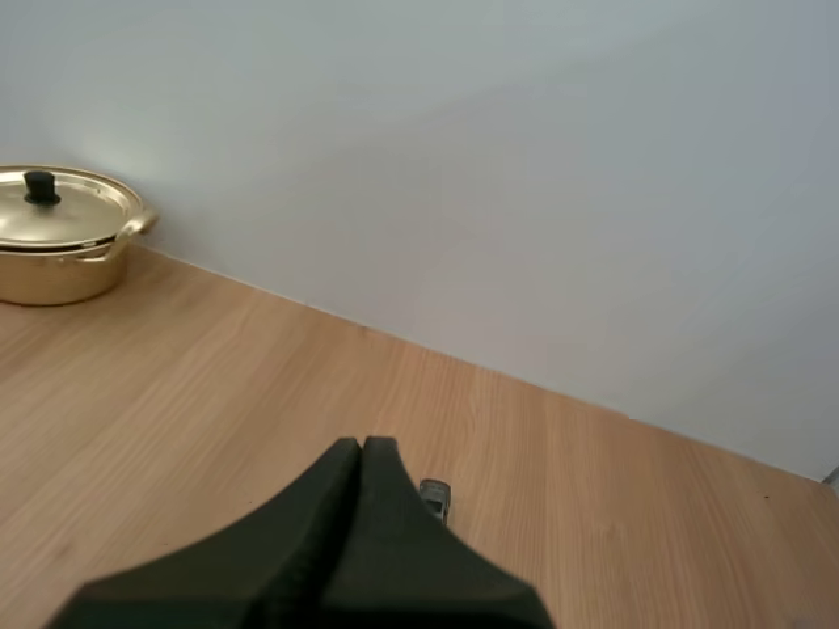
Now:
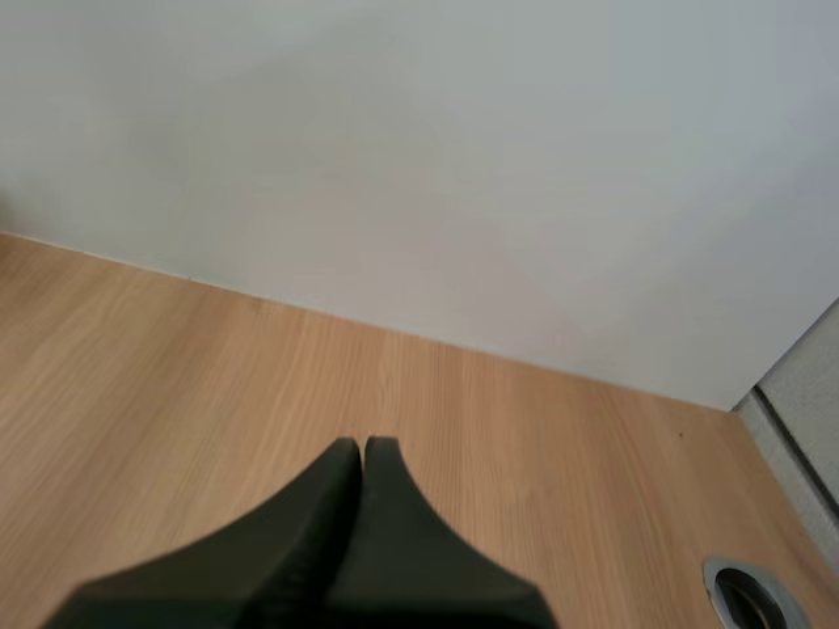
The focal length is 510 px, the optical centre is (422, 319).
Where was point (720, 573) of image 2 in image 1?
out of view
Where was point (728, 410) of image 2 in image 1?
[819, 481]
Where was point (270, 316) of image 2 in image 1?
[375, 343]
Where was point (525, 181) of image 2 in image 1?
[619, 237]
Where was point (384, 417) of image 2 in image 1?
[474, 444]
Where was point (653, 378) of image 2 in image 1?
[737, 437]
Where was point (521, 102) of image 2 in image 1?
[621, 168]
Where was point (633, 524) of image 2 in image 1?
[715, 575]
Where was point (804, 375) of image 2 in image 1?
out of view
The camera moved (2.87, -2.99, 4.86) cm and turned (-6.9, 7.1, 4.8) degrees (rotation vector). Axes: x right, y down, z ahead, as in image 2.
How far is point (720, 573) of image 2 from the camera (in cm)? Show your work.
Same point in image 1: out of view, so can't triangulate
Depth ≈ 40.3 cm
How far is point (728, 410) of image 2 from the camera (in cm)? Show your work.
Same point in image 1: (819, 481)
Lens distortion: small
With the camera's turn undone = (819, 481) rotated by (6.9, -7.1, -4.8) degrees = (726, 378)
Shift in y = 378 - 410 = -32 px
Pixels from centre = 378 - 319 = 59 px
Depth = (focal length × move down - pixels from centre × move ahead) / shift = (510 × (-2.99) - 59 × 4.86) / (-32) = (-1524.9 - 286.74) / (-32) = -1811.64 / (-32) = 56.6 cm
